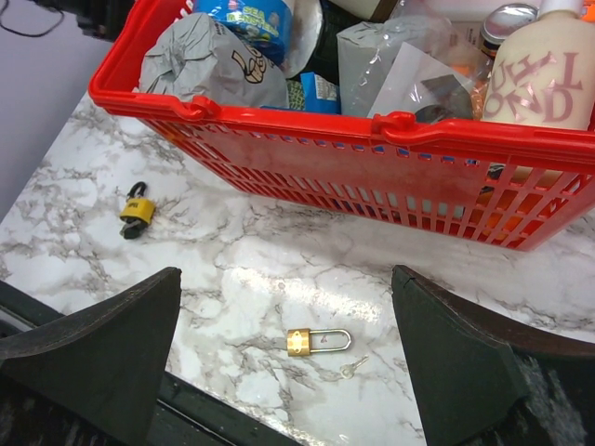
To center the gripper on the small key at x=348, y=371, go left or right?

To bring the tool in line with the small key at x=348, y=371, nudge it right.

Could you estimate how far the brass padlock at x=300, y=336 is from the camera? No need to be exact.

In camera coordinates, the brass padlock at x=300, y=336 has a depth of 42 cm.

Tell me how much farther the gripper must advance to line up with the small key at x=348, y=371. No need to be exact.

In the gripper's forward direction, the gap from the tips to the small key at x=348, y=371 measures 5 cm.

